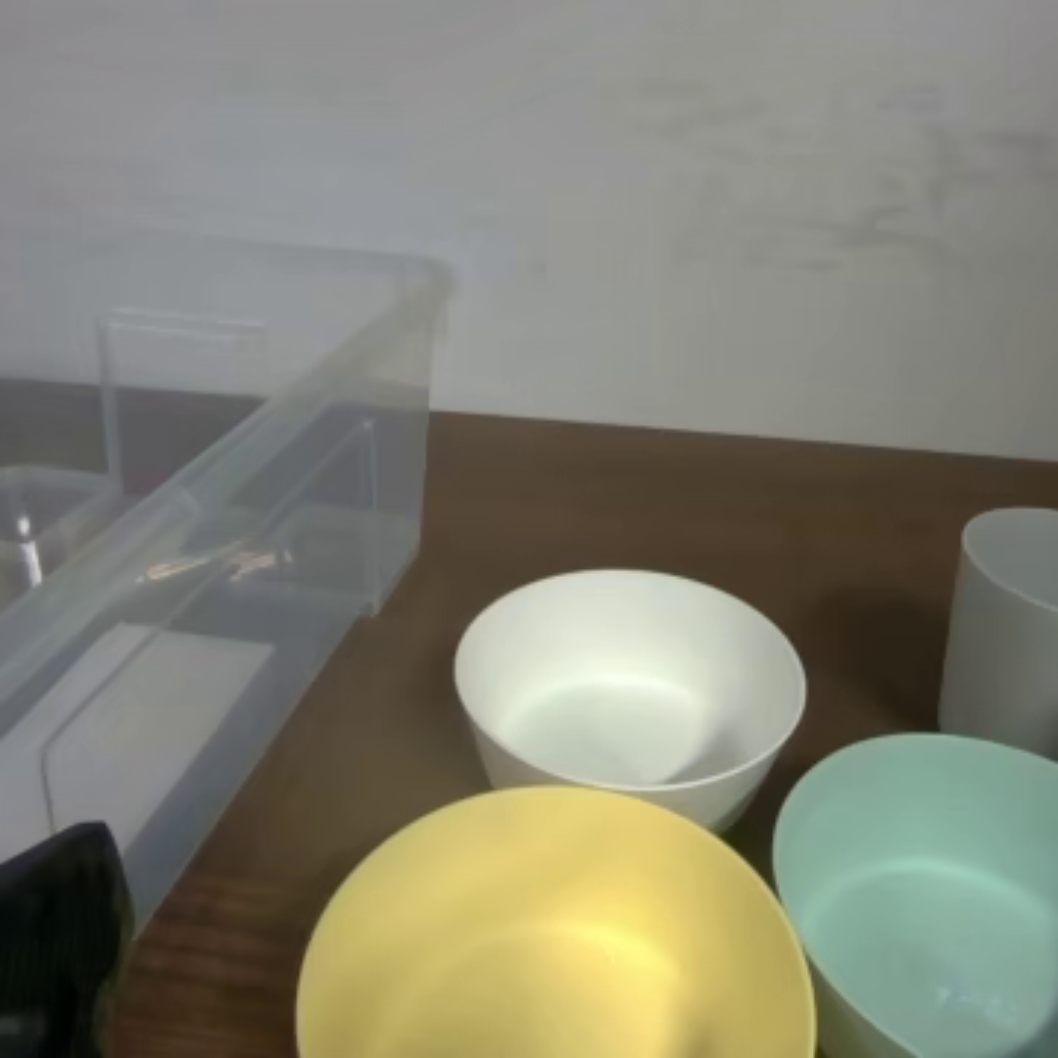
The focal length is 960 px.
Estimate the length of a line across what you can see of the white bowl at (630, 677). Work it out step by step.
True span: about 11.6 cm
Edge pixels: (457, 655), (794, 723)
Span in pixels = sqrt((794 - 457)^2 + (723 - 655)^2) = 344 px
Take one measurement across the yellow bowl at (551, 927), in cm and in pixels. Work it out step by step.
True span: about 11.6 cm
Edge pixels: (318, 922), (789, 922)
Span in pixels = 789 - 318 = 471 px
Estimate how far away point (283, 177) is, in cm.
56.8
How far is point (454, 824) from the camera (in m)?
0.261
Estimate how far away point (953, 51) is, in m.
0.503
